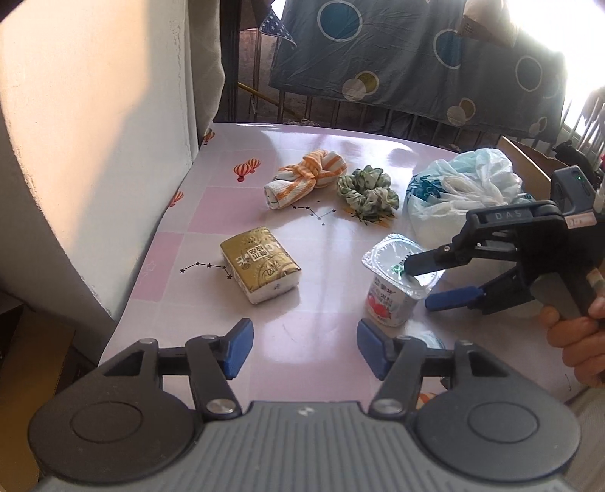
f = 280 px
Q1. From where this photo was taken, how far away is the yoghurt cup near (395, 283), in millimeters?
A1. 213 mm.

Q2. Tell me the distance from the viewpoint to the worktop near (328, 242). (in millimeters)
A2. 338 mm.

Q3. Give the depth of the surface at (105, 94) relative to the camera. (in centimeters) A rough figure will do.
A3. 18 cm.

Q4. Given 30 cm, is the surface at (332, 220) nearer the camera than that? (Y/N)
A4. N.

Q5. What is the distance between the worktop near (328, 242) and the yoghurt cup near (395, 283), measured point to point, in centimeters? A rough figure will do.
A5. 14 cm.

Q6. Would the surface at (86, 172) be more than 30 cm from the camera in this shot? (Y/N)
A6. N.

